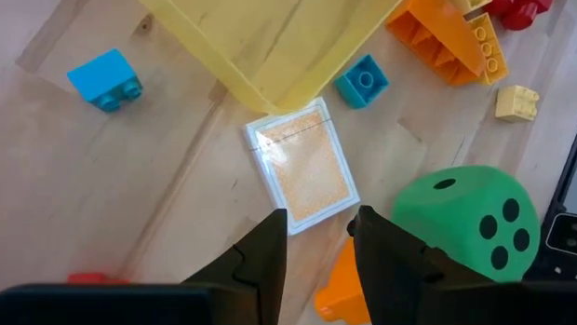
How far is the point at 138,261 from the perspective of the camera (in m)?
0.20

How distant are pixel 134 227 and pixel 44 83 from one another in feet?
0.35

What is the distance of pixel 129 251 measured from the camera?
8.02 inches

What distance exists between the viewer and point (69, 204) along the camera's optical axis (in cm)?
19.4

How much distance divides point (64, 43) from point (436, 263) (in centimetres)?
24.2

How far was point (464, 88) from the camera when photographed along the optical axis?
0.30m

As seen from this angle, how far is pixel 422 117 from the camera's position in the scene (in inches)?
11.26

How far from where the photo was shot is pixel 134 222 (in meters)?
0.21

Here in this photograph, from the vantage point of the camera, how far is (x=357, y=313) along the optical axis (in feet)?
0.69

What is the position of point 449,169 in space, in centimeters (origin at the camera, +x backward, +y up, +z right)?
(-26.1, -0.7, 14.1)

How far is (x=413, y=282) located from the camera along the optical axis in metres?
0.06

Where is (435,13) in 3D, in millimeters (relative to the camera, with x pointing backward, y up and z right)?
(-250, 124, 123)

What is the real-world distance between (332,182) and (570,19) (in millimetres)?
375

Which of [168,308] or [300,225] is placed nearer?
[168,308]

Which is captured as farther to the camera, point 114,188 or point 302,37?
point 302,37

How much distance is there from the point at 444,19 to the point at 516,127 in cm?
16.1

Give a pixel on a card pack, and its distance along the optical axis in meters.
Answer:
(302, 164), 0.228 meters

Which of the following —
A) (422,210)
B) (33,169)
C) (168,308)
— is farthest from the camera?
(422,210)
